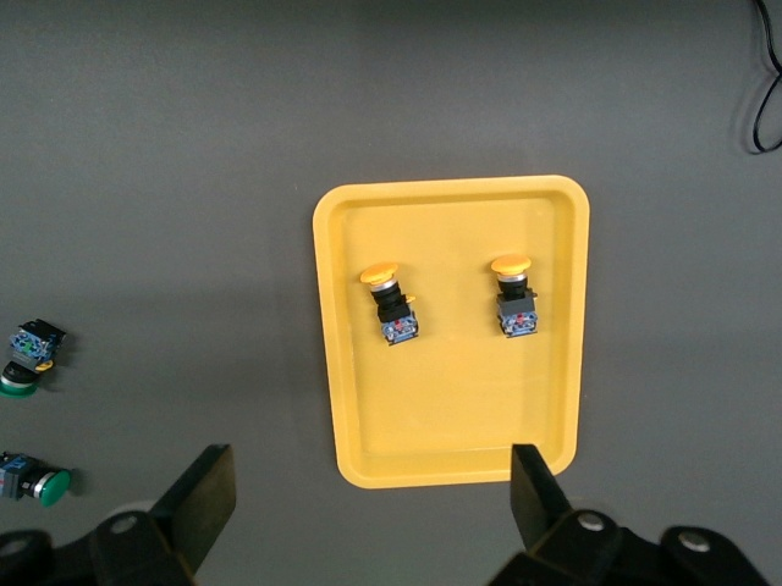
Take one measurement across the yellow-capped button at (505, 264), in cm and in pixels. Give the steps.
Physical size ≈ 3.8 cm
Edges: (491, 264), (530, 264)
Size in pixels = 530 - 491 = 39 px
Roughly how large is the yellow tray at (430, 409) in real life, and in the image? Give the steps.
Physical size ≈ 26.4 cm
Edges: (325, 338), (582, 325)
Size in pixels = √((582 - 325)² + (338 - 325)²) = 257 px
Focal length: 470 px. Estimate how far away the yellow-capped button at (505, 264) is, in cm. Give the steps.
Distance = focal length × physical size / size in pixels = 470 × 3.8 / 39 = 45.8 cm
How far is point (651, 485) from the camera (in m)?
0.572
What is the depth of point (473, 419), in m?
0.543
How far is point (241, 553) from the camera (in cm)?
59.1
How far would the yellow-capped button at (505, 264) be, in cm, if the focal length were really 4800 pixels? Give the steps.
Distance = focal length × physical size / size in pixels = 4800 × 3.8 / 39 = 467.7 cm
